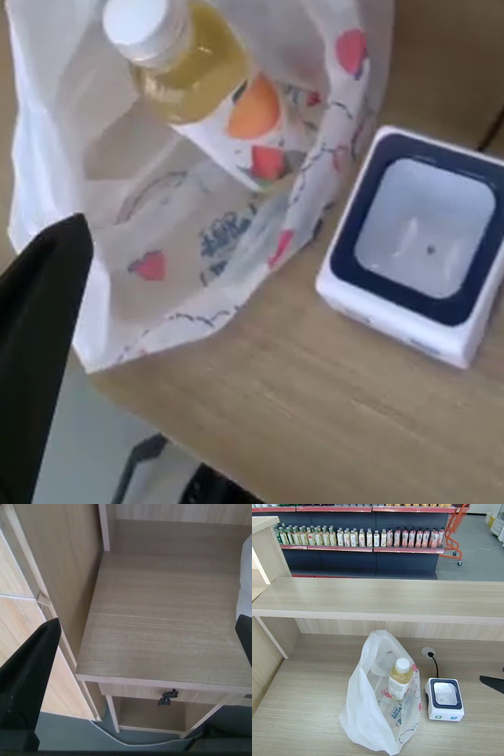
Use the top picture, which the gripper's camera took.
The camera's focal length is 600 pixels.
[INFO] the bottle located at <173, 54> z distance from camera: 294 mm
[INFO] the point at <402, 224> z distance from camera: 331 mm
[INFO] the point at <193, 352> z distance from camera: 432 mm
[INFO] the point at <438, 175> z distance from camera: 324 mm
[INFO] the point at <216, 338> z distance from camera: 427 mm
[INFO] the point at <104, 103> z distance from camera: 486 mm
